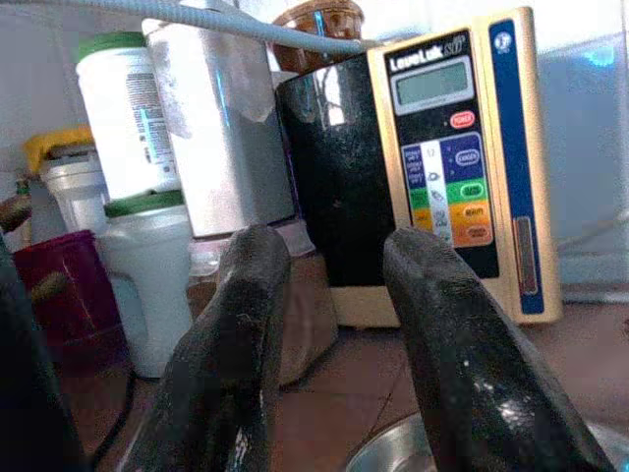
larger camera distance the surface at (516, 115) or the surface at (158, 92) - the surface at (158, 92)
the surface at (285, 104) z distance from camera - 0.409 m
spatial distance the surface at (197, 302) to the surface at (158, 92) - 0.202 m
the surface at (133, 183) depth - 0.408 m
